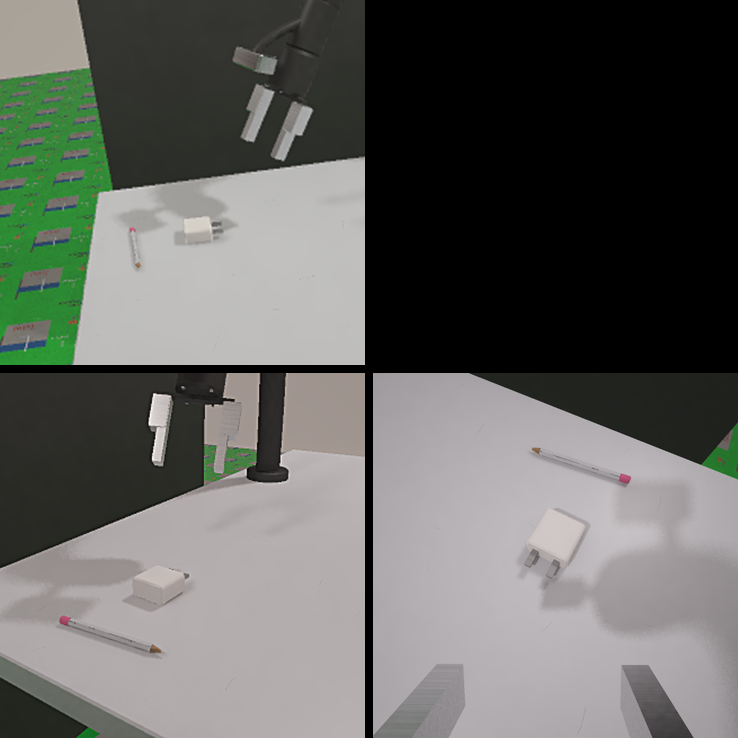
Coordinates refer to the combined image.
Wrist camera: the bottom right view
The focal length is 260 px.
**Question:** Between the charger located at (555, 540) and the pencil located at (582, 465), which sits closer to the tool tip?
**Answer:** The charger.

